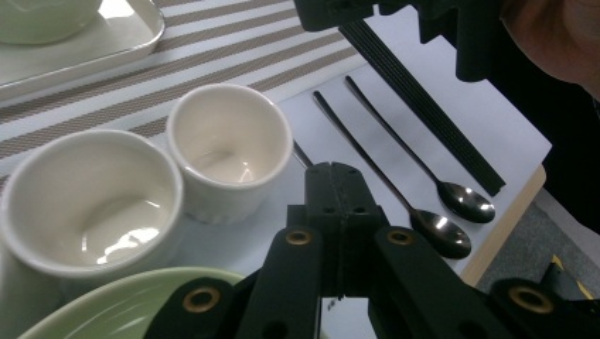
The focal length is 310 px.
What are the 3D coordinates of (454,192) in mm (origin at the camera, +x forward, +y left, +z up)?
(273, -138, -21)

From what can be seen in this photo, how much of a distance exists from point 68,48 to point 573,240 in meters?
1.878

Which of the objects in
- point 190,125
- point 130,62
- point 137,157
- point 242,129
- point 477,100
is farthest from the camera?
point 477,100

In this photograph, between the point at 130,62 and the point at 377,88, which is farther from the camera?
the point at 377,88

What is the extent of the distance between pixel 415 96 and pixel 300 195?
18.3cm

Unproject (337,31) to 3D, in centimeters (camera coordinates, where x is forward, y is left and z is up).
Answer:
(33.6, -4.0, 15.2)

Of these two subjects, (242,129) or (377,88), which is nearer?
(242,129)

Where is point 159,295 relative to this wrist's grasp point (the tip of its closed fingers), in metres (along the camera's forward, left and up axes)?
(0.000, 0.062, -0.040)

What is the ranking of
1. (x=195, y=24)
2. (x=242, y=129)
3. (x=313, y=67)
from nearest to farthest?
(x=242, y=129), (x=195, y=24), (x=313, y=67)

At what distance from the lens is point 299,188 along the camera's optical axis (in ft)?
0.764

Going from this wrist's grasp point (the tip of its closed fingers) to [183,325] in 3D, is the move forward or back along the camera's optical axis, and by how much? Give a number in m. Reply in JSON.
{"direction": "back", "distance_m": 0.064}

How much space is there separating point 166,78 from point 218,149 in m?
0.078

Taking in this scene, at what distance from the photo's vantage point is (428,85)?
34.8 centimetres

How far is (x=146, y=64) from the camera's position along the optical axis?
0.771 ft

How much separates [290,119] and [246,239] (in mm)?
109

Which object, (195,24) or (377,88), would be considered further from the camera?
(377,88)

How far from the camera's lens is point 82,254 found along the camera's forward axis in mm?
160

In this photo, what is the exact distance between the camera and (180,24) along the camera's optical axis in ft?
0.866

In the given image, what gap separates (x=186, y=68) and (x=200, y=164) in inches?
3.58

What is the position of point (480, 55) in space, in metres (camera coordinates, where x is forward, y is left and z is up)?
(0.208, -0.123, 0.078)

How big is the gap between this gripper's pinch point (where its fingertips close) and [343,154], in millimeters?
153

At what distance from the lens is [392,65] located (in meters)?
0.336

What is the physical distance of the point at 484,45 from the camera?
20.2cm

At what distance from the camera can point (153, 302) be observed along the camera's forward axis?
113 millimetres

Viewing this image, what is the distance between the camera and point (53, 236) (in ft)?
0.435

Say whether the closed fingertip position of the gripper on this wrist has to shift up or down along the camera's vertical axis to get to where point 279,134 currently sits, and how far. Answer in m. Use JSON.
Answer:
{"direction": "up", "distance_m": 0.027}

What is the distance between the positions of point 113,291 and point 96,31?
21.4cm
